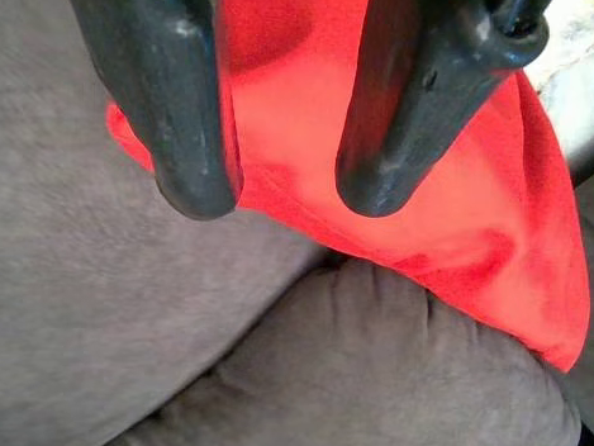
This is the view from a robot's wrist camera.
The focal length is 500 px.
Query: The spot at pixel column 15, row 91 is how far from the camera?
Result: 20.3 cm
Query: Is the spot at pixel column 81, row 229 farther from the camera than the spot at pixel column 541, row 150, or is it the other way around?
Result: The spot at pixel column 541, row 150
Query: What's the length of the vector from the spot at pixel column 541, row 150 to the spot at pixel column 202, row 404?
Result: 27.7 cm
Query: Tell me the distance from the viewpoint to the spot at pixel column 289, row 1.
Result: 21.5 cm
